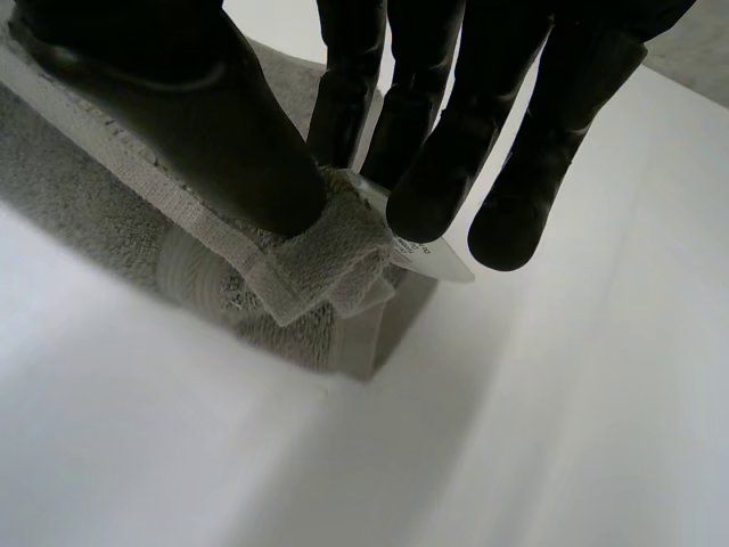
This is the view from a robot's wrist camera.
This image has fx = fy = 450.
checking depth order, the point at x=60, y=416 or the point at x=639, y=125 nearer the camera? the point at x=60, y=416
distance the point at x=85, y=296 and the point at x=163, y=295
Give it in millimetres. roughly 34 millimetres
In terms of depth, which comes first from the camera: the point at x=680, y=153 or the point at x=85, y=296? the point at x=85, y=296
i need the depth for the point at x=582, y=482
Give it in millimetres. roughly 244 millimetres
How far away does the point at x=147, y=272 sit from the point where this was shot (millimetres)? roughly 218 millimetres
